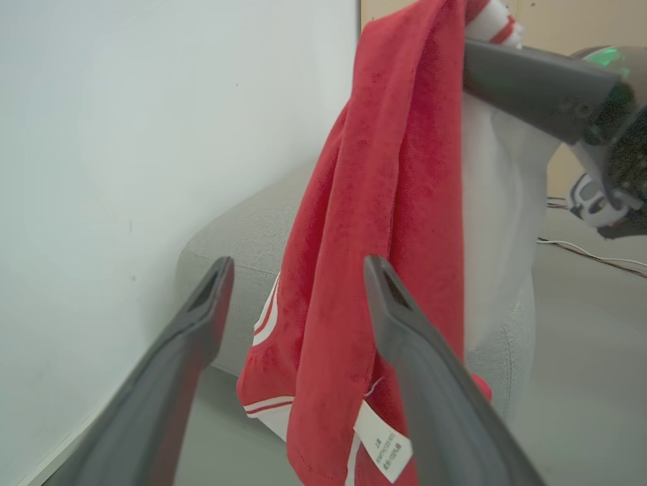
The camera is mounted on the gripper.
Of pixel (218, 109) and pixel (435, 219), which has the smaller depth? pixel (435, 219)
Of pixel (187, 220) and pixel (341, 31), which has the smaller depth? pixel (187, 220)
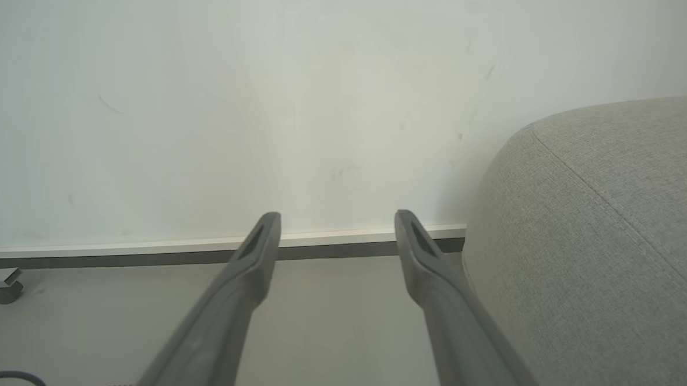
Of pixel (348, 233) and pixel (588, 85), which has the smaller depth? pixel (588, 85)
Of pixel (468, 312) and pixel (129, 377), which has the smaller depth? pixel (468, 312)
